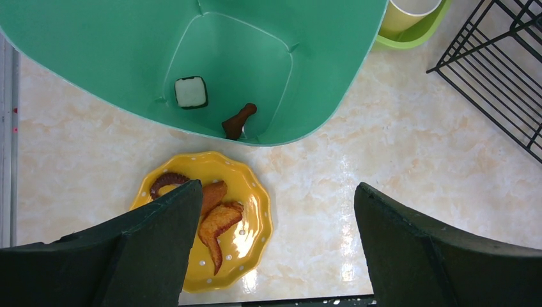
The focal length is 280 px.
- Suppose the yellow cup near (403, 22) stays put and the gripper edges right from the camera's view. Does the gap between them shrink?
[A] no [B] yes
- B
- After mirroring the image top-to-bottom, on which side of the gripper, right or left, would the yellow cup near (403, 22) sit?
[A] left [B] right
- B
